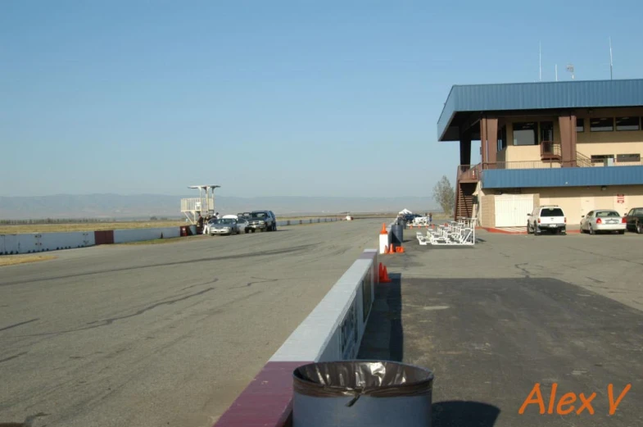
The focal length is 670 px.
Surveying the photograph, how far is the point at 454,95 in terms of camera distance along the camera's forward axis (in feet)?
166

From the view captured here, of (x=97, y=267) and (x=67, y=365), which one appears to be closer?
(x=67, y=365)

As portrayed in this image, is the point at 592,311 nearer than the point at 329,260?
Yes

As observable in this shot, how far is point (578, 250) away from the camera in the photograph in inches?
992

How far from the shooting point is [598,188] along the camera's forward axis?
165 feet

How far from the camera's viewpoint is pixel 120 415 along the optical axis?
18.7 ft

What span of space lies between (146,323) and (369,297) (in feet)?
12.3

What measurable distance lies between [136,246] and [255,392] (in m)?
33.3

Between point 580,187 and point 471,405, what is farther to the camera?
point 580,187

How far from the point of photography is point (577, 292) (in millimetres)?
13312

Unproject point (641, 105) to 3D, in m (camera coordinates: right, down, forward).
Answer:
(23.63, -7.98, 49.12)

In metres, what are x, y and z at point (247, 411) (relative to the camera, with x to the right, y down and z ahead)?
(-0.41, 1.10, 3.70)

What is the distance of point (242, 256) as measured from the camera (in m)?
25.1

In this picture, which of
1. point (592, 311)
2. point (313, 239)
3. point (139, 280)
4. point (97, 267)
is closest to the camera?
point (592, 311)

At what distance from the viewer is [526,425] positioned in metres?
5.41

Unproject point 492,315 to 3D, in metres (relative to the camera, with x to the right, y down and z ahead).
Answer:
(2.74, 1.63, 10.67)

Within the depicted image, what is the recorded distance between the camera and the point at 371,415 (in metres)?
3.25

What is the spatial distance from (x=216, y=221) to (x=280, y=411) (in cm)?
4619

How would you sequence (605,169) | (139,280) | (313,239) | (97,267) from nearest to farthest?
(139,280)
(97,267)
(313,239)
(605,169)

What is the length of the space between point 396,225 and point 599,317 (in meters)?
19.6

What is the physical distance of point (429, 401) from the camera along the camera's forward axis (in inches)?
137

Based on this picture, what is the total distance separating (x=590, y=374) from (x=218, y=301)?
7459 millimetres

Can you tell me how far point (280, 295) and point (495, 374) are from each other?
694cm
